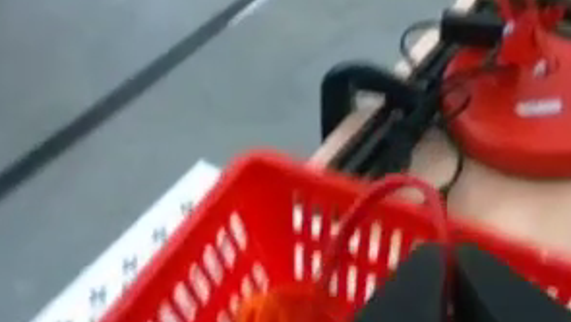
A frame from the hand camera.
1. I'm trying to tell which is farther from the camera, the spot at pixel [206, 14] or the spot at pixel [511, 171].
That would be the spot at pixel [206, 14].
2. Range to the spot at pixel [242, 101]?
It's about 180.8 centimetres away.
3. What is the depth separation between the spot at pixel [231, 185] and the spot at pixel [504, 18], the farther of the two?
By about 23.6 centimetres.
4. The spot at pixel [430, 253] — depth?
9.7 centimetres from the camera.
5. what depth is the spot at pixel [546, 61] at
Somewhere near 42.0 centimetres.
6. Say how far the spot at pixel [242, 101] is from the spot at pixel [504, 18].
roughly 140.0 centimetres
